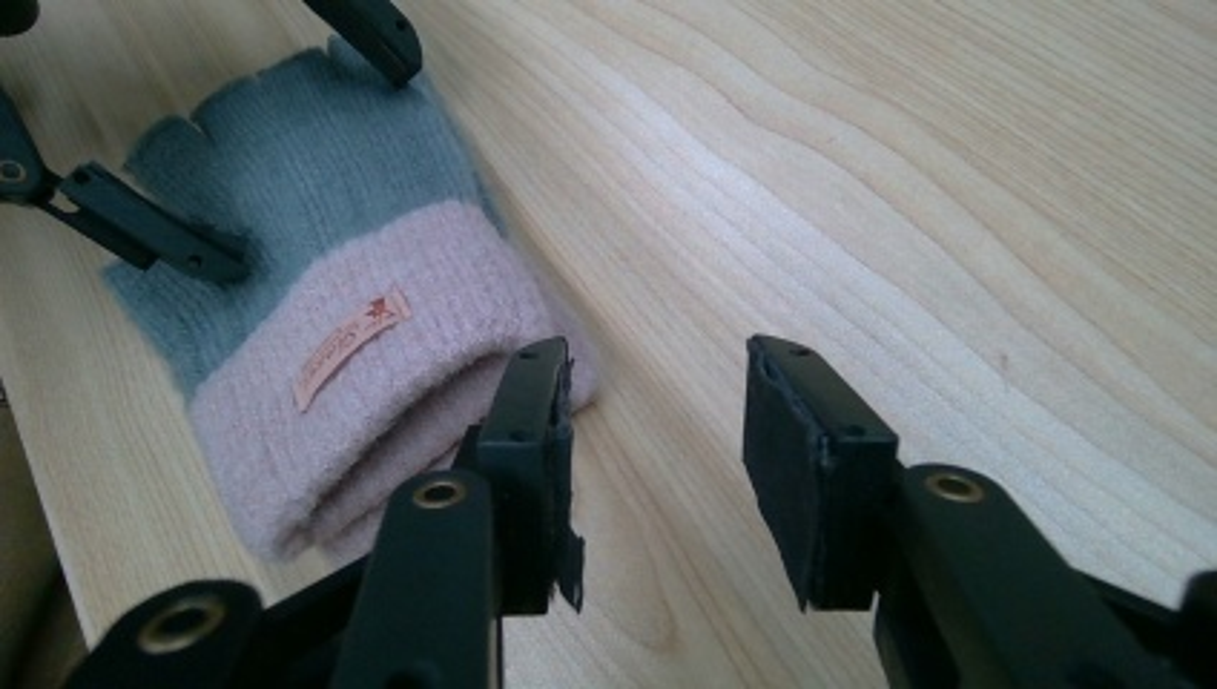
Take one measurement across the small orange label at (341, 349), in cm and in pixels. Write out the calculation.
Real span: about 3.2 cm
Opposite edges: (295, 391), (402, 296)
Span in the image = sqrt((402 - 295)^2 + (391 - 296)^2) = 143 px
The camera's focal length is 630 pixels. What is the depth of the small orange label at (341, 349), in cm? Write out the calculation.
Distance from the camera = focal length * real span / span in the image = 630 * 3.2 / 143 = 14.1 cm
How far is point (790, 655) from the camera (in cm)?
13.3
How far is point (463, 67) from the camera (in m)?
0.211
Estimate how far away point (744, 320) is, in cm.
16.3
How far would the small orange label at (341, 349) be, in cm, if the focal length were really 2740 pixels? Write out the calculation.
Distance from the camera = focal length * real span / span in the image = 2740 * 3.2 / 143 = 61.3 cm
